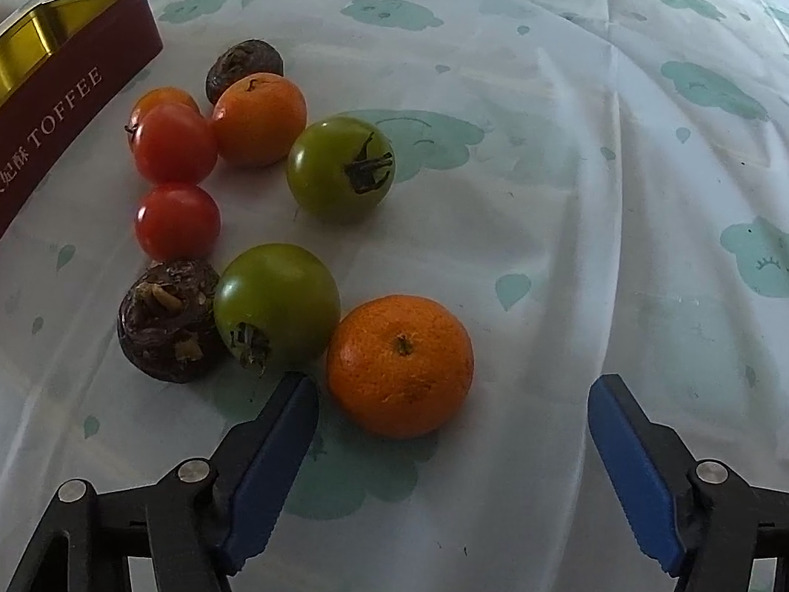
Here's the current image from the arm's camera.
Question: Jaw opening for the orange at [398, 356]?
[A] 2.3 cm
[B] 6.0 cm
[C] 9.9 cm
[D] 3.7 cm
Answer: [D] 3.7 cm

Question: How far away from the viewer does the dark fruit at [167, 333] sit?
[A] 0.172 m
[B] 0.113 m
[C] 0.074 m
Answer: [B] 0.113 m

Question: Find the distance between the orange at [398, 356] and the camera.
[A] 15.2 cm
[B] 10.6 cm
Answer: [B] 10.6 cm

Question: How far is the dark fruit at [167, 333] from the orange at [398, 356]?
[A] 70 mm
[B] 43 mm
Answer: [A] 70 mm

